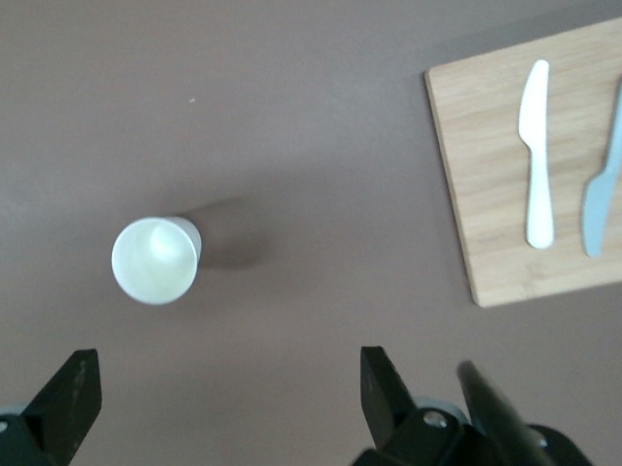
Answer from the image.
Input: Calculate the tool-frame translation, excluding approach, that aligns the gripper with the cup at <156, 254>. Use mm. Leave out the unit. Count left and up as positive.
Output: [87, -30]
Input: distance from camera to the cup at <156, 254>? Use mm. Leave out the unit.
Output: 430
